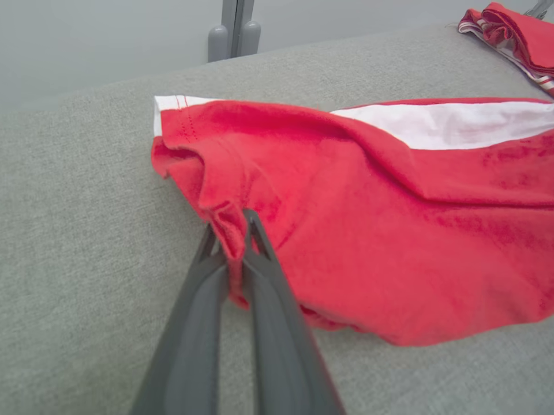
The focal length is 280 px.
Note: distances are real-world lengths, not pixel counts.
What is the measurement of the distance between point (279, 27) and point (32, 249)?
0.604m

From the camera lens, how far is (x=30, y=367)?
122mm

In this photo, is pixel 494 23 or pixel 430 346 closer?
pixel 430 346

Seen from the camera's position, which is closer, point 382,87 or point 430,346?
point 430,346

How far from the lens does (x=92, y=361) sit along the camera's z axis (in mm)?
129

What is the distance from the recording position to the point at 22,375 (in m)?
0.119

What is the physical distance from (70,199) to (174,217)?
0.069 m

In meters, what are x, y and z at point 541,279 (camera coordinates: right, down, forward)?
(0.161, 0.044, 0.188)

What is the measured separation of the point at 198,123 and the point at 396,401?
184 millimetres

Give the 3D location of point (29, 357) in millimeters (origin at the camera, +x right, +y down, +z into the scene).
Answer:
(-120, 74, 123)

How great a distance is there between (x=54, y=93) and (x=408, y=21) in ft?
2.743

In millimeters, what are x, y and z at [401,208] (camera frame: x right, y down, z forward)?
(80, 1, 194)

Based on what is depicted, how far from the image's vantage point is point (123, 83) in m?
0.240

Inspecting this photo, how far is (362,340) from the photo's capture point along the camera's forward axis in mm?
160

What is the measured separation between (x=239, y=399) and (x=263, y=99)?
21.8 cm

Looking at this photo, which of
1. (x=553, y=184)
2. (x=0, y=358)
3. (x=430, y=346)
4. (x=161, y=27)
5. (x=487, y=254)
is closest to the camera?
(x=0, y=358)

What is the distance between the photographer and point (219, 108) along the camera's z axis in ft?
0.544

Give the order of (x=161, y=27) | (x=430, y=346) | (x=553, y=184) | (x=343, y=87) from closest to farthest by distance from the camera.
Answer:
(x=430, y=346) < (x=553, y=184) < (x=343, y=87) < (x=161, y=27)

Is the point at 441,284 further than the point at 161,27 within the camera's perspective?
No

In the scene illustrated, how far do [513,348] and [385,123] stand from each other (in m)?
0.169

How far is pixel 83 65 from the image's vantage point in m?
0.433

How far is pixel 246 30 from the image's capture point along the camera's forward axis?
0.534 meters

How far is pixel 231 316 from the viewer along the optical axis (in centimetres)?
14.8
